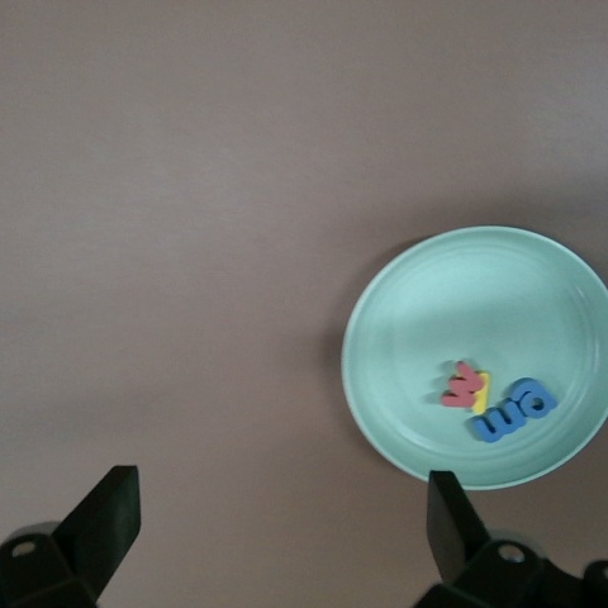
**Question:** in gripper frame, up/down to the green plate seen at (413,329)? Reply in plain English.
**Answer:** Looks like 27 millimeters up.

**Question:** Where does the green plate seen at (413,329) sit laterally compared with the fingertips? Reply in plain English.
**Answer:** My estimate is 85 millimeters to the right.

**Question:** how far do the fingers have to go forward to get to the green plate seen at (413,329)
Reply in plain English.
**Answer:** Approx. 217 millimeters.

